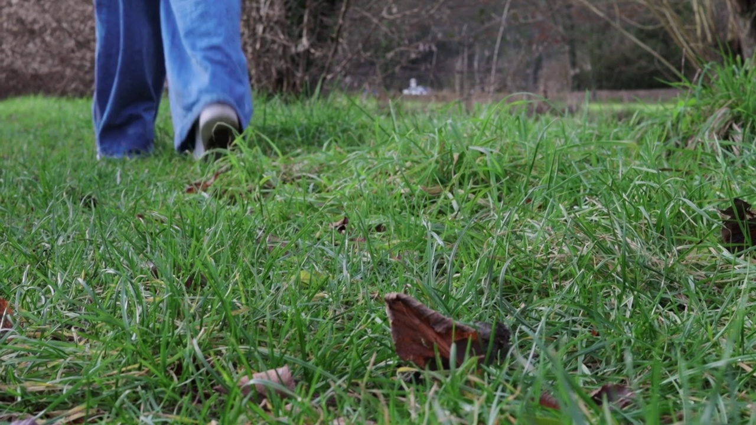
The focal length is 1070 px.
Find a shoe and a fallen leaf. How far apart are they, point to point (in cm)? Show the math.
Shoe: at (215, 128), depth ≈ 182.7 cm
Fallen leaf: at (439, 335), depth ≈ 98.9 cm
Difference across the image ≈ 41.9 cm
Depth difference = 182.7 − 98.9 = 83.8 cm
Total distance = √(difference across the image² + depth difference²) = √(41.9² + 83.8²) = 93.7 cm
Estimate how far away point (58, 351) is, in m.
1.010
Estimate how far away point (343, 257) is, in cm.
118.9
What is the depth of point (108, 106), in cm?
210.5
